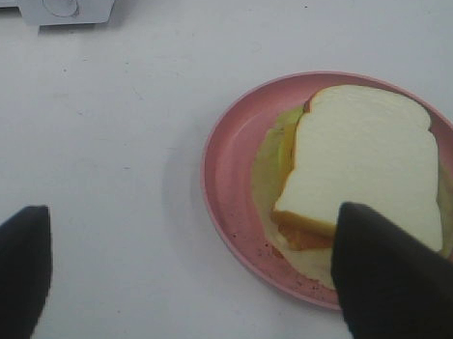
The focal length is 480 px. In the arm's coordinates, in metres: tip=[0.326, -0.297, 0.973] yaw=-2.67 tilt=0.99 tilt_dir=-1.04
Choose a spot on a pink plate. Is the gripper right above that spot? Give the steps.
Pink plate: at (226, 161)
Where the gripper would land: below the picture
Gap right in the picture ≈ 0.016 m
Gap up in the picture ≈ 0.161 m
Picture right, in the arm's axes = (cos(yaw), sin(yaw)) = (cos(-2.67), sin(-2.67)) = (-0.891, -0.454)
Picture up, in the arm's axes = (-sin(yaw), cos(yaw)) = (0.454, -0.891)
Move = gap right · picture right + gap up · picture up = 0.016 · (-0.891, -0.454) + 0.161 · (0.454, -0.891) = (0.059, -0.151) m
Target = tip + move = (0.326, -0.297) + (0.059, -0.151) = (0.385, -0.448) m
Length of the move = √(0.059² + (-0.151)²) = 0.162 m
Lined up (within 0.02 m)? 0.162 ≥ 0.02, so no
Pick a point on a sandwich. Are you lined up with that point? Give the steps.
Sandwich: at (361, 157)
Where the gripper would land: below the picture
Gap right in the picture ≈ 0.112 m
Gap up in the picture ≈ 0.134 m
Picture right, in the arm's axes = (cos(yaw), sin(yaw)) = (cos(-2.67), sin(-2.67)) = (-0.891, -0.454)
Picture up, in the arm's axes = (-sin(yaw), cos(yaw)) = (0.454, -0.891)
Move = gap right · picture right + gap up · picture up = 0.112 · (-0.891, -0.454) + 0.134 · (0.454, -0.891) = (-0.039, -0.170) m
Target = tip + move = (0.326, -0.297) + (-0.039, -0.170) = (0.287, -0.467) m
Length of the move = √((-0.039)² + (-0.170)²) = 0.174 m
Lined up (within 0.02 m)? 0.174 ≥ 0.02, so no
